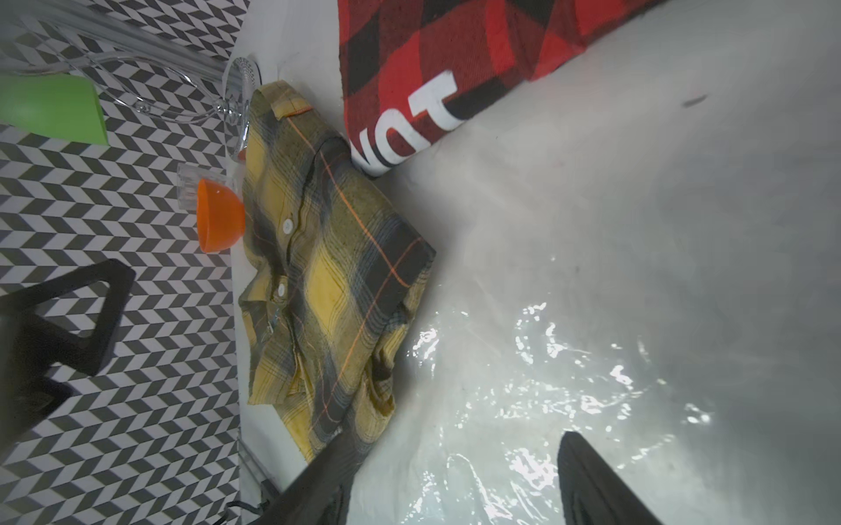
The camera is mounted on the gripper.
Q: Would the hand remain short of the folded yellow plaid shirt near (337, 281) following a 60 mm forward move along its axis? Reply YES or NO.
A: YES
Q: Measure how far the vacuum bag near (545, 364) is from the gripper's fingertips. Reply in plain English.
A: Estimated at 63 mm.
Q: Is the folded yellow plaid shirt near (337, 281) found on the right side of the jaws from the camera's view? Reply YES or NO.
A: NO
